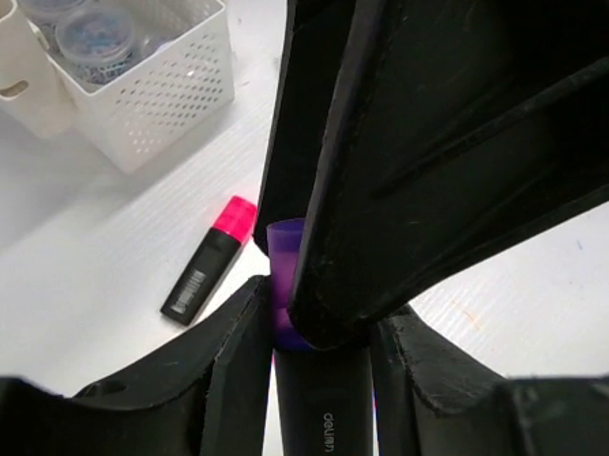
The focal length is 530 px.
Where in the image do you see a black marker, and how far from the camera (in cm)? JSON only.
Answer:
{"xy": [327, 455], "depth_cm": 14.4}

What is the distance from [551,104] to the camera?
0.319 ft

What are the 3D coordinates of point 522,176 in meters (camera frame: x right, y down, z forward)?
(0.044, -0.010, 0.104)

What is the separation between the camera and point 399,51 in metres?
0.093

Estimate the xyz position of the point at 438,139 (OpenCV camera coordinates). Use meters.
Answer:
(0.025, -0.017, 0.099)

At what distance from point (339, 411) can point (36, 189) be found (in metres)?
0.370

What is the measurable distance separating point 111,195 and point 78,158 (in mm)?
45

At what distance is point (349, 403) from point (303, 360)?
0.018 meters

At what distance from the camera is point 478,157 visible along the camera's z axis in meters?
0.102

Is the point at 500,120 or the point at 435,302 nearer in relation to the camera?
the point at 500,120

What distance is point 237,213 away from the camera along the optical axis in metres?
0.414

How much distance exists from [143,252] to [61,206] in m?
0.076

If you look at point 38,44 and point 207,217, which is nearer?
point 38,44

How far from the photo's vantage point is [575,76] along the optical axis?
92mm

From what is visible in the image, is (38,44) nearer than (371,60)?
No

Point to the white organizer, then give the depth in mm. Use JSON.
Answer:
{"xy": [162, 100], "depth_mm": 402}

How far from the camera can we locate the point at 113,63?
1.419 ft

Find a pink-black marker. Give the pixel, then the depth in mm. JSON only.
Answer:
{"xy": [211, 260], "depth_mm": 395}

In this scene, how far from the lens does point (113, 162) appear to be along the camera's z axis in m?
0.435

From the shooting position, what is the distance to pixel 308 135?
0.150 meters
